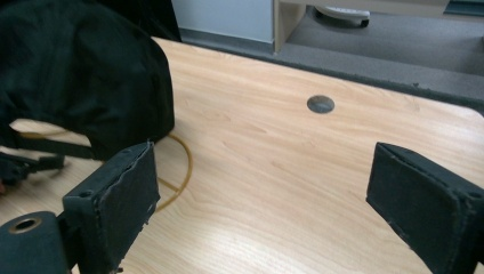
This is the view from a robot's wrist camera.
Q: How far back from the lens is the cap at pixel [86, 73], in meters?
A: Around 0.208 m.
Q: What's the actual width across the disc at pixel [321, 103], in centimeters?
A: Around 4.9 cm.
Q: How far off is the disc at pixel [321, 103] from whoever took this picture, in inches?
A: Around 18.5 in.
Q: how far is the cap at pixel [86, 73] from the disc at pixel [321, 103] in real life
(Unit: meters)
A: Around 0.385 m.
